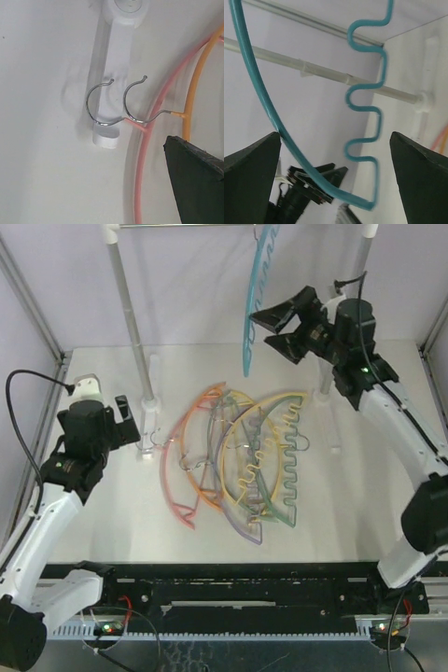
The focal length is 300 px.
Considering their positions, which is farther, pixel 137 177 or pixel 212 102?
pixel 212 102

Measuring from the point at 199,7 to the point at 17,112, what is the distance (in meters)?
0.288

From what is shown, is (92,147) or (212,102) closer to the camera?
(92,147)

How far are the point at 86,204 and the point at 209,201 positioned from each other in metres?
0.257

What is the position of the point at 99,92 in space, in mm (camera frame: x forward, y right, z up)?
(352, -16, 24)

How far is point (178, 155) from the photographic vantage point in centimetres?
13.5

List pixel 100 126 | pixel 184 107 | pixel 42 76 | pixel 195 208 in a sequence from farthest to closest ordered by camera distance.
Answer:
1. pixel 184 107
2. pixel 42 76
3. pixel 100 126
4. pixel 195 208

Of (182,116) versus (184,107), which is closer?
(182,116)

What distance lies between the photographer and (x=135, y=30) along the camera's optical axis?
398 millimetres

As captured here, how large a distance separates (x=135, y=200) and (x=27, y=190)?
126 mm

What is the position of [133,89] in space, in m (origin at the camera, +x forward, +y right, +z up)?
(0.379, 0.027, 0.029)

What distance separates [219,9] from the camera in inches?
16.79

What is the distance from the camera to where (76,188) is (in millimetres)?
342

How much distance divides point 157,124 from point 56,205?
0.156m

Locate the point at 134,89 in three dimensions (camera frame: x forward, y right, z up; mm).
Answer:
(379, 28, 29)

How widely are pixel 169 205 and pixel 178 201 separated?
0.774 feet

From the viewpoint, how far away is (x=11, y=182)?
330mm

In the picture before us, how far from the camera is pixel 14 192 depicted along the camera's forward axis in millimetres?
328

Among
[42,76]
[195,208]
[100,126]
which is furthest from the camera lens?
[42,76]

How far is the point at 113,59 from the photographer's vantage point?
0.364 metres

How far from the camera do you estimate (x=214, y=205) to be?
0.100m

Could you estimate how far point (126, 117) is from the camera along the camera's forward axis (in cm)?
37.0

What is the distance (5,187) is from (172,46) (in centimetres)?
27.7
